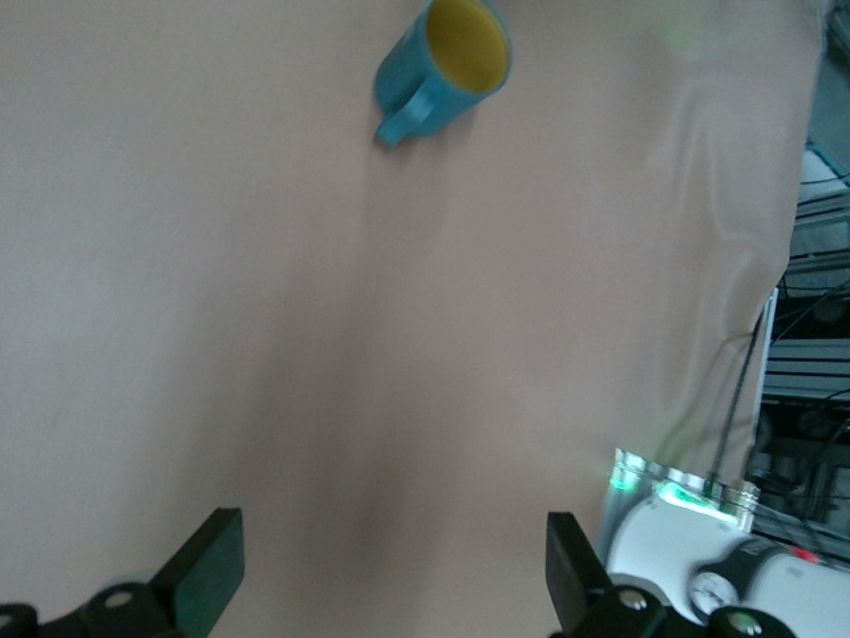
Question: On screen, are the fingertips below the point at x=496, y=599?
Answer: No.

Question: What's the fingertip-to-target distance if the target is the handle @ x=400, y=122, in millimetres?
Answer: 322 mm.

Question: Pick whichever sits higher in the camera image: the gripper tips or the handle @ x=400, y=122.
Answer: The handle @ x=400, y=122.

